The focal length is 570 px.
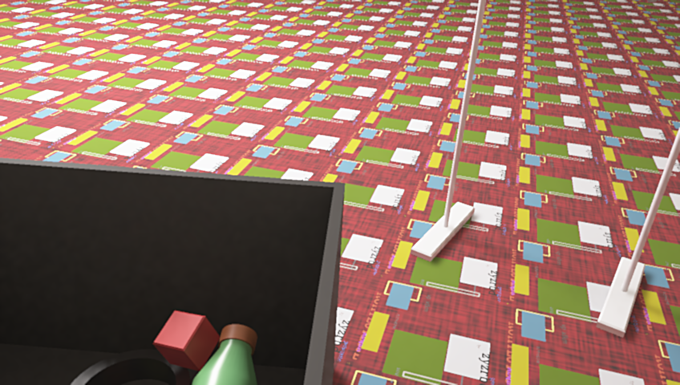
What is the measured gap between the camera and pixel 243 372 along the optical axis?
43.2cm

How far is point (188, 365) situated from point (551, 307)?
0.454 metres

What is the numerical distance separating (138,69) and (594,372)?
4.063ft

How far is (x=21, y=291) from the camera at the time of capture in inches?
22.16

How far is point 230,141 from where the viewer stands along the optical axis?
1079 millimetres

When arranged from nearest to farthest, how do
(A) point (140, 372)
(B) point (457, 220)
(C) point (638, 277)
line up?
(A) point (140, 372) → (C) point (638, 277) → (B) point (457, 220)

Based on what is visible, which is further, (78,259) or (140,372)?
(78,259)

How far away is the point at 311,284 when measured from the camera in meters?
0.535

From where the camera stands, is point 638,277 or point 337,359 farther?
point 638,277

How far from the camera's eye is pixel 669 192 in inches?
38.72

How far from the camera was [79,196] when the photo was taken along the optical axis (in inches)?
19.84

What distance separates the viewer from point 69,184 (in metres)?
0.499

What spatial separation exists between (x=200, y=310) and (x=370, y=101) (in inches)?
33.18

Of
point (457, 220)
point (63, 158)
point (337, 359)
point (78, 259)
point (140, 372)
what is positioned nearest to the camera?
point (140, 372)

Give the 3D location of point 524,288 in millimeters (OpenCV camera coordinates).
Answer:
(237, 123, 731)

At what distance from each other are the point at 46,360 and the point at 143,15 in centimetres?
160.4

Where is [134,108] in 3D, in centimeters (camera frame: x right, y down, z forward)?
(-43.4, -17.7, 120.0)

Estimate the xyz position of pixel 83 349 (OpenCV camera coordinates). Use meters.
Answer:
(-0.268, 0.164, 0.596)

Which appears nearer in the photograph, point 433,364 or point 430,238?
point 433,364

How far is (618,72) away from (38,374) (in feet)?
5.262

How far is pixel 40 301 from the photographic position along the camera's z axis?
0.567 metres

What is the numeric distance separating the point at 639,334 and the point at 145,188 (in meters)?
0.572

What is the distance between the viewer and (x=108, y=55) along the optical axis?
1518mm
